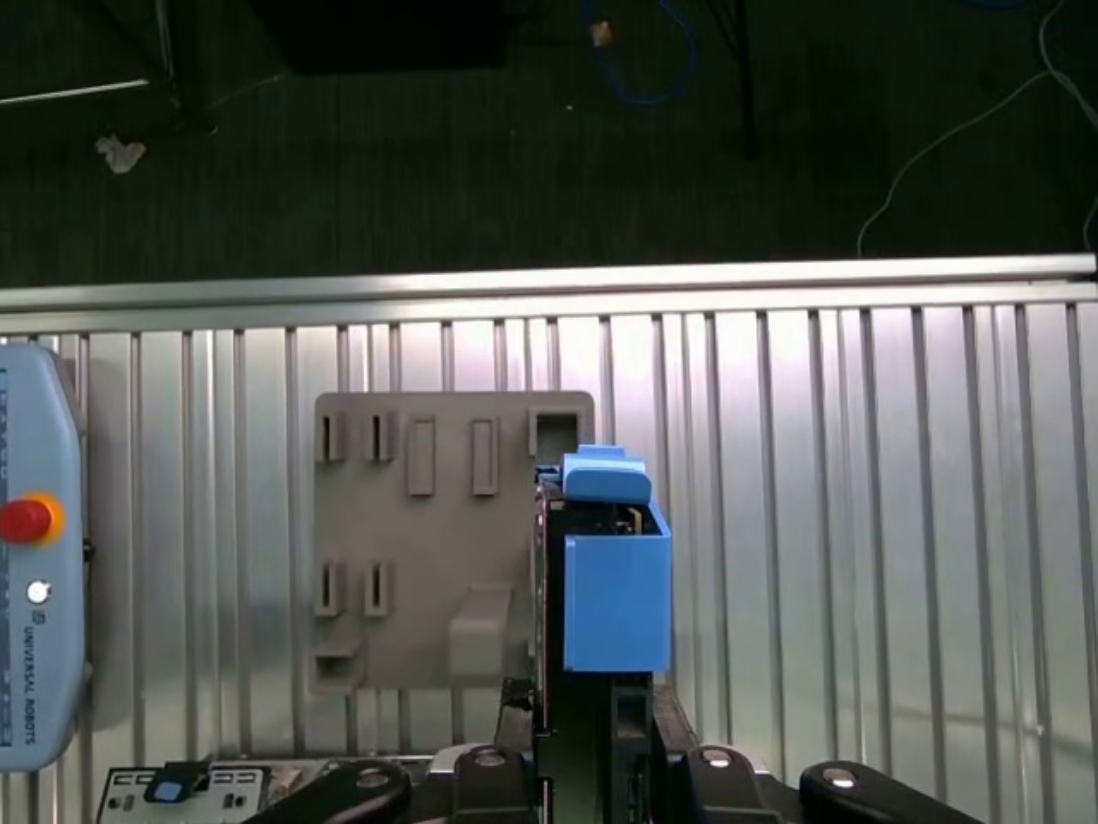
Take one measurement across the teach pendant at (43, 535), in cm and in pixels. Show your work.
Real span ≈ 28.8 cm
Edge pixels: (43, 347), (43, 766)
Span in the image = 766 − 347 = 419 px
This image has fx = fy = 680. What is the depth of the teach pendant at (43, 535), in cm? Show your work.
Distance from the camera = focal length × real span / span in the image = 680 × 28.8 / 419 = 46.7 cm
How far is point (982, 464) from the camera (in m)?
0.51
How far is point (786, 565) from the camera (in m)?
0.51
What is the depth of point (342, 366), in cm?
51.0
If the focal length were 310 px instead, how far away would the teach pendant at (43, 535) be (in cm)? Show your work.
Distance from the camera = focal length × real span / span in the image = 310 × 28.8 / 419 = 21.3 cm
